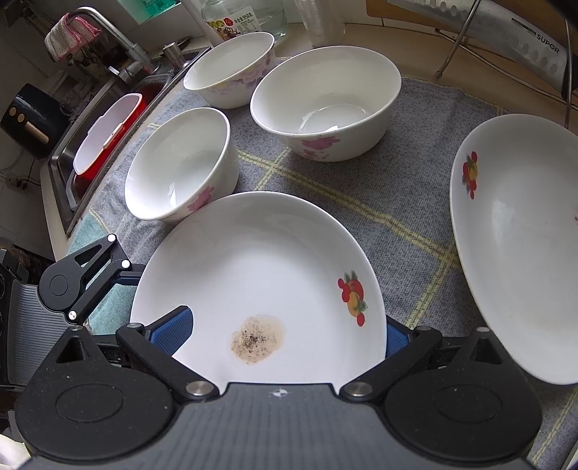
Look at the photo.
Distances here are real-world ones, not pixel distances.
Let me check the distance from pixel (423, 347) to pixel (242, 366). ~126 mm
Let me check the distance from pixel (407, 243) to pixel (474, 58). ~250 mm
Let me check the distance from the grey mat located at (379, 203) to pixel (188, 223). ~139 mm
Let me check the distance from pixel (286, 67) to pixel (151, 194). ~163 mm
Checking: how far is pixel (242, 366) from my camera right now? ~166 mm
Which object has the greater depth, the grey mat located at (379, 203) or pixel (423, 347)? the grey mat located at (379, 203)
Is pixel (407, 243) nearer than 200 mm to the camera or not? yes
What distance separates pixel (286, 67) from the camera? ~191 mm
